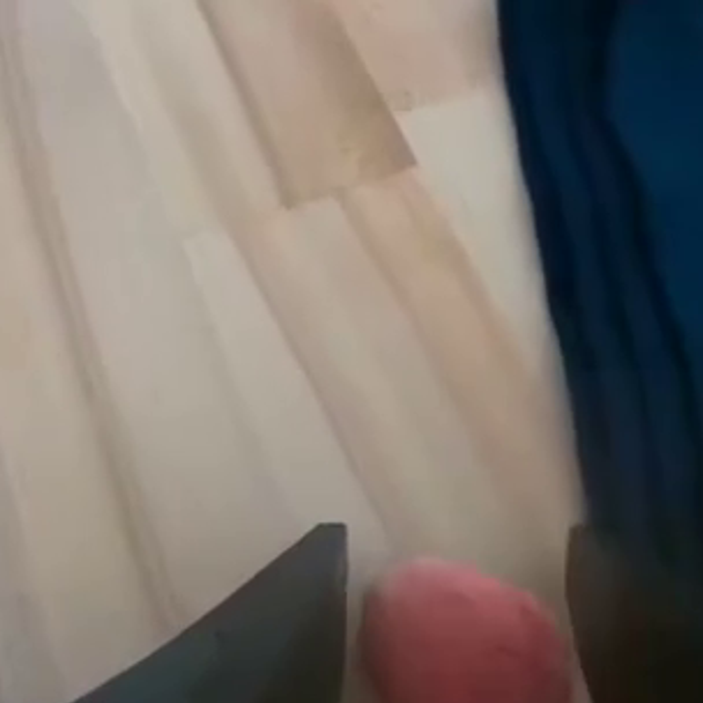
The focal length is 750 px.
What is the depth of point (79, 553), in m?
0.099
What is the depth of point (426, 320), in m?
0.116
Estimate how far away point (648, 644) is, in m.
0.080
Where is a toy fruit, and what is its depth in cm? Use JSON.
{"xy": [465, 676], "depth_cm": 8.8}
